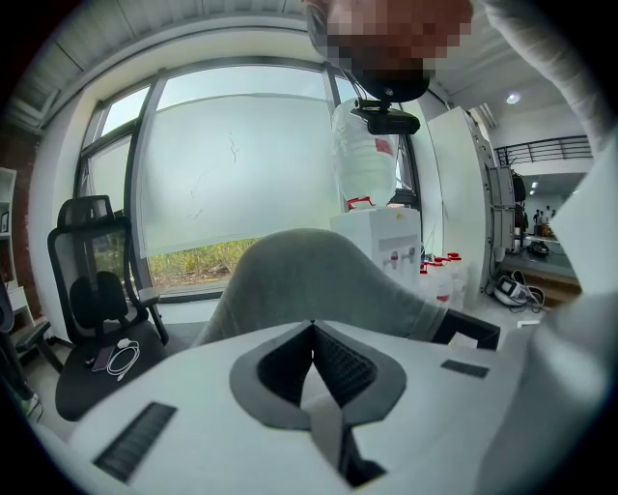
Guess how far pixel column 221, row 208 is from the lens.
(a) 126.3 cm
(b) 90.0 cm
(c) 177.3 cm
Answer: (b)
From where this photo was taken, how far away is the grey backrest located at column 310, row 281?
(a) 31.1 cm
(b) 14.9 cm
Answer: (a)
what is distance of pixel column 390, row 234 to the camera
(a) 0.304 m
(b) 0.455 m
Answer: (b)
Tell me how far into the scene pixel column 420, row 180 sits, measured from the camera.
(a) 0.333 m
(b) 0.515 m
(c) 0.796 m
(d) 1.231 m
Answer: (d)
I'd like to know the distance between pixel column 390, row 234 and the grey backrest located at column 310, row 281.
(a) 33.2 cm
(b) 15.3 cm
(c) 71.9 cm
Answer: (a)
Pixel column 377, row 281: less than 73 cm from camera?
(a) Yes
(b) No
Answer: (a)
